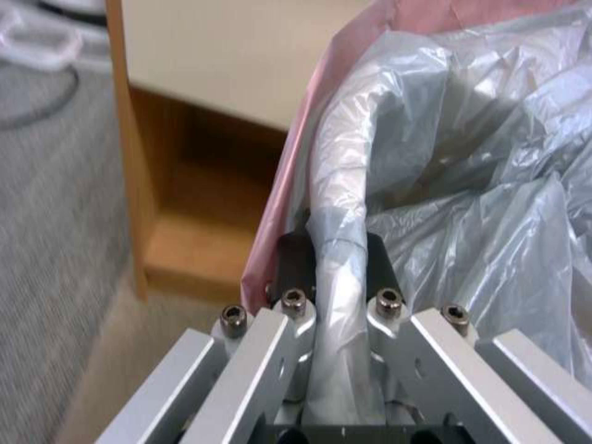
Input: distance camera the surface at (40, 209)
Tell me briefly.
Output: Looks like 19.7 inches.
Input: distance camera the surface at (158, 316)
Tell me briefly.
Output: Looks like 17.9 inches.
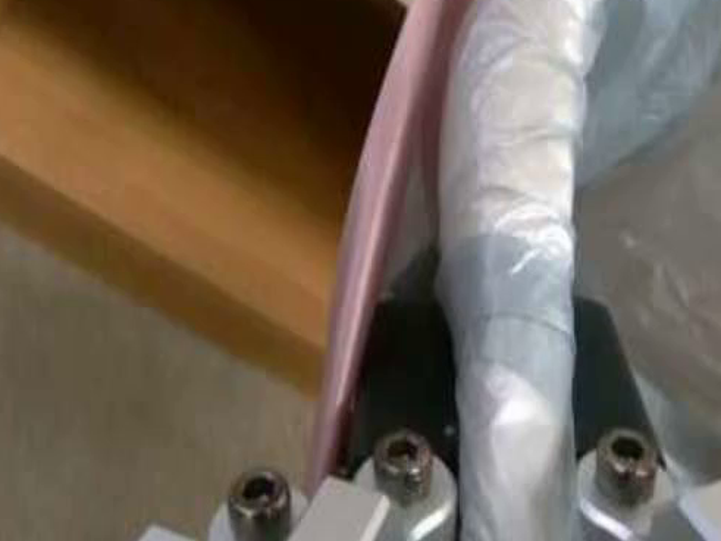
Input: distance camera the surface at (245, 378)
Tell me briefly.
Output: Looks like 20.9 inches.
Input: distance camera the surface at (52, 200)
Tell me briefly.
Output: Looks like 17.7 inches.
